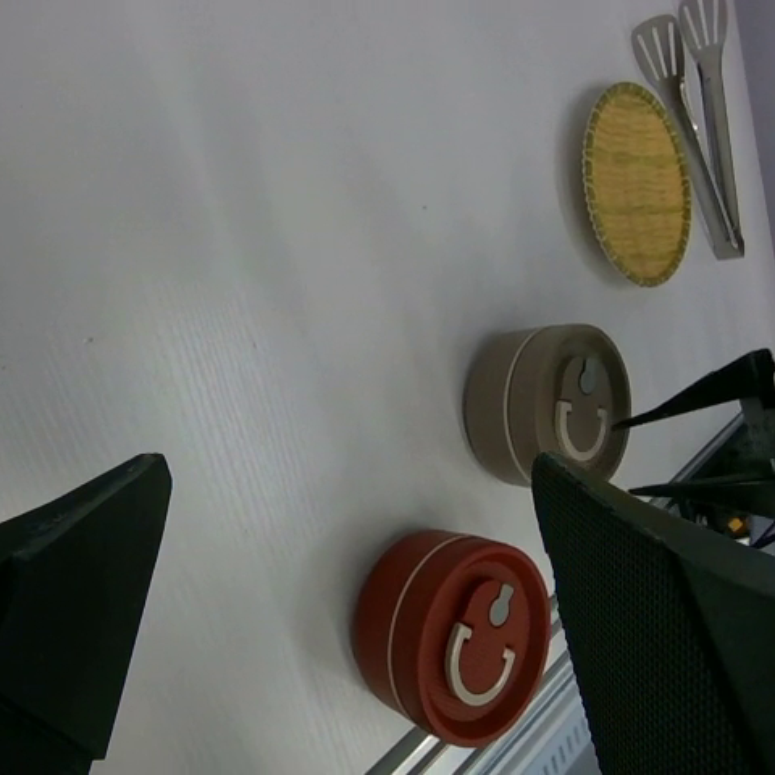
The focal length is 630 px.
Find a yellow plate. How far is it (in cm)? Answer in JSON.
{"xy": [636, 183], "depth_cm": 56.9}
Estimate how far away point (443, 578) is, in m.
0.34
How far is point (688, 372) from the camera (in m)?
0.64
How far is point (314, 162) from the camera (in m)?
0.37
